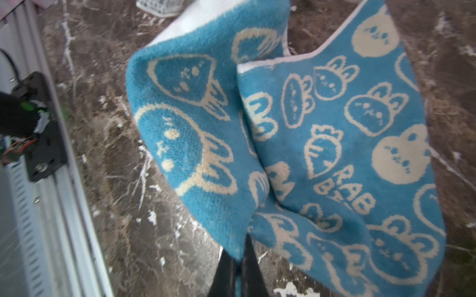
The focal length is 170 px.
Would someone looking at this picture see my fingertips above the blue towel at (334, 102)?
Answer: No.
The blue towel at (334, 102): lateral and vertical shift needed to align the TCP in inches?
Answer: That's 4.7 in right and 1.7 in up.
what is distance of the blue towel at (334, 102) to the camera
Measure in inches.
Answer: Approximately 7.8 in.
